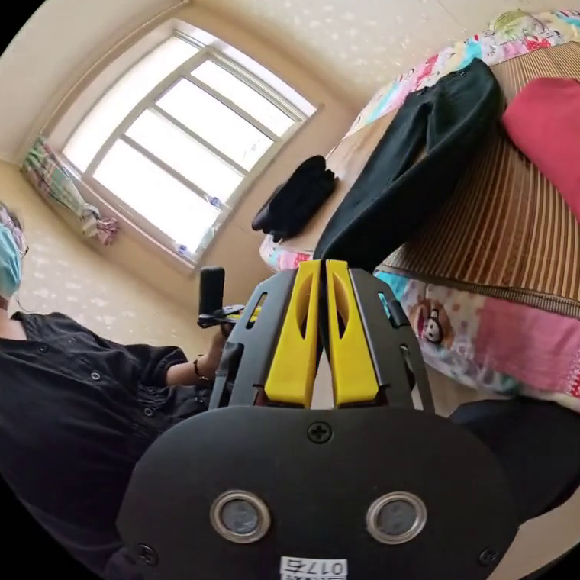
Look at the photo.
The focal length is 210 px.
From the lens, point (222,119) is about 146.5 cm away.
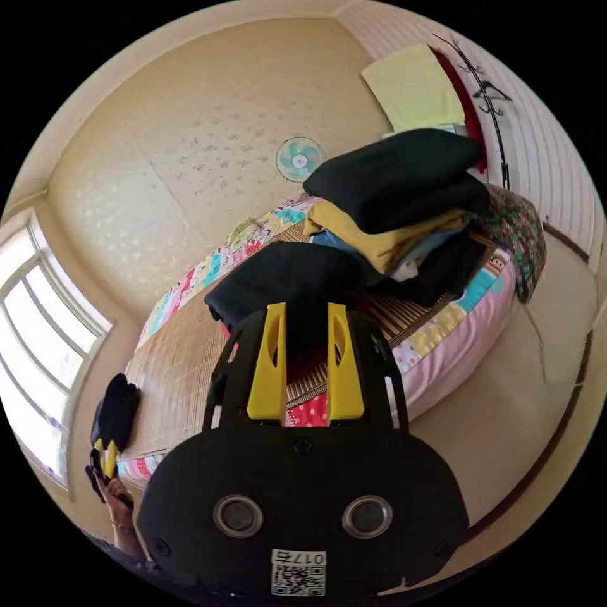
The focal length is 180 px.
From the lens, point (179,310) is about 82.7 cm away.
